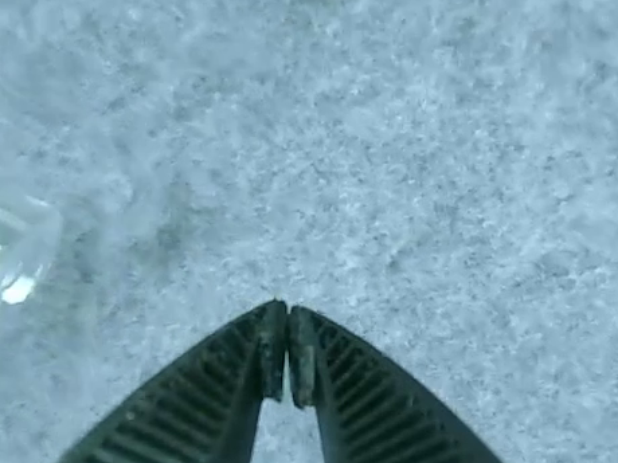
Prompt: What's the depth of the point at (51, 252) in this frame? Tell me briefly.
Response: Along the camera's viewing axis, the point at (51, 252) is 0.175 m out.

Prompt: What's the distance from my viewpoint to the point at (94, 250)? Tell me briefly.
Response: From the viewpoint of this photo, the point at (94, 250) is 0.174 m away.

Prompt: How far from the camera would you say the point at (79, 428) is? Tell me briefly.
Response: In camera coordinates, the point at (79, 428) has a depth of 0.195 m.

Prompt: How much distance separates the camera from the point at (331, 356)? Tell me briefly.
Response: Along the camera's viewing axis, the point at (331, 356) is 0.116 m out.

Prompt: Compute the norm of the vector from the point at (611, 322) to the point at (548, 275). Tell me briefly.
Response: The distance from the point at (611, 322) to the point at (548, 275) is 0.025 m.

